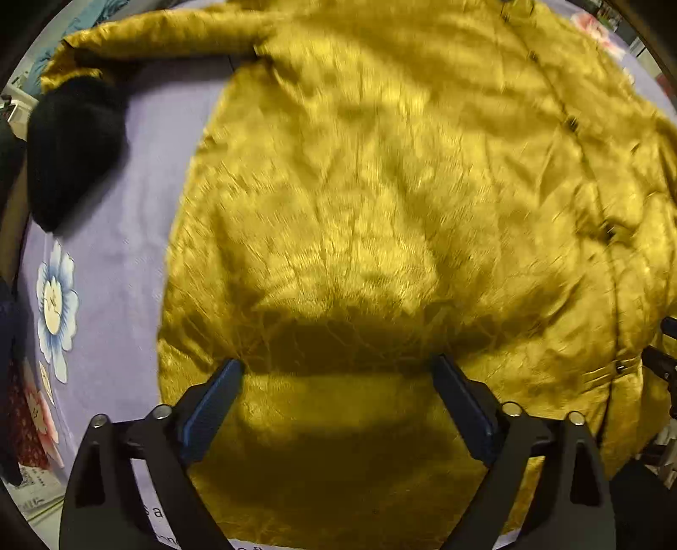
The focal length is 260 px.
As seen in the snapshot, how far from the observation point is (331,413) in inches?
4.58

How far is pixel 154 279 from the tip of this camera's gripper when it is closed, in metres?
0.121

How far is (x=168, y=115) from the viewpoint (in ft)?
0.485

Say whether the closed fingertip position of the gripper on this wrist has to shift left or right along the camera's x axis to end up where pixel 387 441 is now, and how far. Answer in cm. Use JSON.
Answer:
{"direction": "right", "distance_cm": 2.6}

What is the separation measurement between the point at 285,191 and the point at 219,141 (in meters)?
0.057

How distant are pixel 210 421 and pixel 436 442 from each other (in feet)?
0.357

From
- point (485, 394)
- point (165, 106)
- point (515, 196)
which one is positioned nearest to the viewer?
point (485, 394)

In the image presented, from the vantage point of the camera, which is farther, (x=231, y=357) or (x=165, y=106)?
(x=165, y=106)

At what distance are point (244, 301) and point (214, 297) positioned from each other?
0.018 metres

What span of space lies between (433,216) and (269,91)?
12.1cm

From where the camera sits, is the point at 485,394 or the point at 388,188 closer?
the point at 485,394

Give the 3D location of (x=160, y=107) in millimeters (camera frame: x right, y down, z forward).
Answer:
(-159, -159, 151)

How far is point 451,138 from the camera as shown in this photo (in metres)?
0.107

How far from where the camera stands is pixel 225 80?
14.7cm

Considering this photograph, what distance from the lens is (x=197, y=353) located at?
12.0 cm

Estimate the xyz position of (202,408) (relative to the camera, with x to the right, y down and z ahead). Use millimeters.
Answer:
(-48, 43, 75)

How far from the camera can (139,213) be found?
0.139 m

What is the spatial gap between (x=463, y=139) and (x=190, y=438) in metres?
0.172

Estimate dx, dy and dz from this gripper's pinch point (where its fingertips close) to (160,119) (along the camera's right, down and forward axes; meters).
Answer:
(-0.151, -0.176, 0.018)

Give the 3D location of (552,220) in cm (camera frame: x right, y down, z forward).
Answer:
(11.2, -3.4, 9.8)

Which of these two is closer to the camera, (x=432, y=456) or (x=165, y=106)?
(x=432, y=456)

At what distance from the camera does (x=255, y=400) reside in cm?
11.8

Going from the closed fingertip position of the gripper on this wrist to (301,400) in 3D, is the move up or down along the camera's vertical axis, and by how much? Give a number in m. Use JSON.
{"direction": "down", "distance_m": 0.022}

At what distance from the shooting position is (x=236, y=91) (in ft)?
0.405

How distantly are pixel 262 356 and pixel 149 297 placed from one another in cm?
8.9

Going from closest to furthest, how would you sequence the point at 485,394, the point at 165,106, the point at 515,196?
the point at 485,394
the point at 515,196
the point at 165,106

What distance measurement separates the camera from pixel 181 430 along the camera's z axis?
6.1cm
